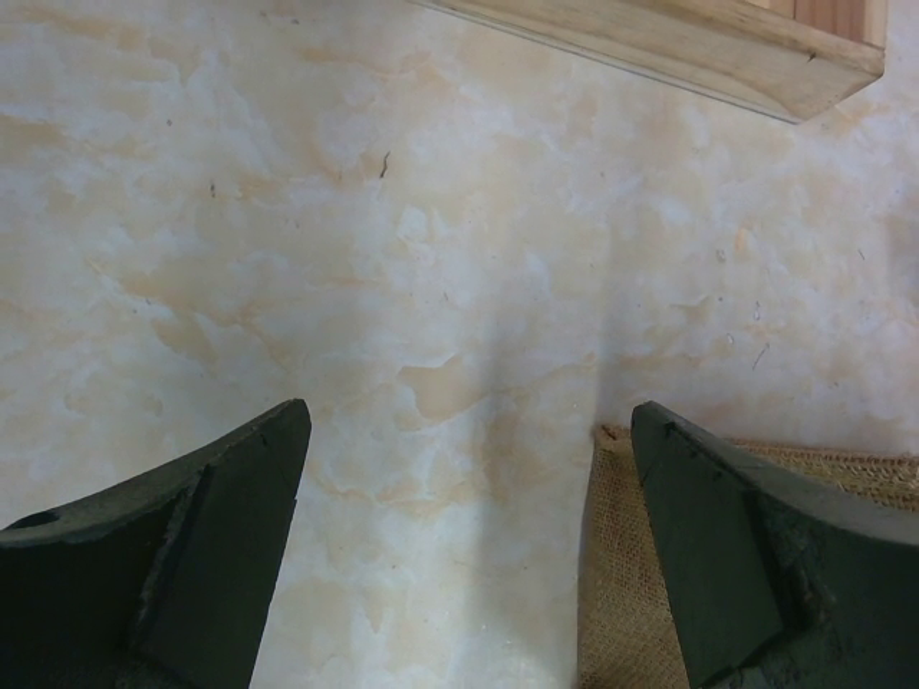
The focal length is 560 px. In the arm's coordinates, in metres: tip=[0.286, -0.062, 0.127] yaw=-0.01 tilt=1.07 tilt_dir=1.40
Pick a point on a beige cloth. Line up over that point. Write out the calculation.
Beige cloth: pixel (626, 632)
Spot straight below the gripper: (406, 428)
Gap right in the picture ≈ 0.094 m
Gap up in the picture ≈ -0.088 m
Picture right, in the arm's axes = (cos(yaw), sin(yaw)) = (cos(-0.01), sin(-0.01)) = (1.000, -0.010)
Picture up, in the arm's axes = (-sin(yaw), cos(yaw)) = (0.010, 1.000)
Move = gap right × picture right + gap up × picture up = 0.094 × (1.000, -0.010) + (-0.088) × (0.010, 1.000) = (0.093, -0.089) m
Target = tip + move = (0.286, -0.062) + (0.093, -0.089) = (0.379, -0.151) m
Distance to move = √(0.093² + (-0.089)²) = 0.129 m
Lined up already (within 0.02 m)? 0.129 ≥ 0.02, so no
